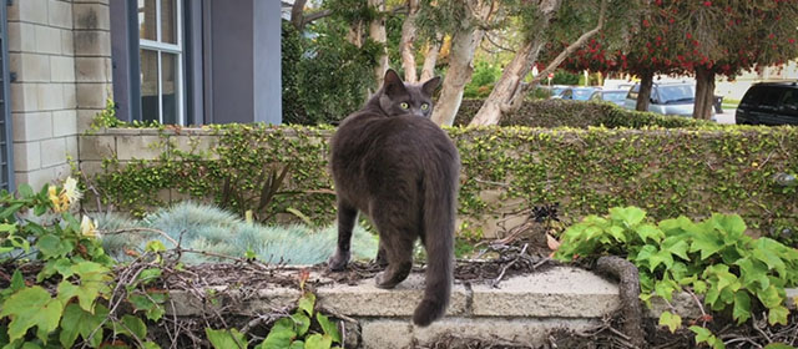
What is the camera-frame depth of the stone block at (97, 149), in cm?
671.5
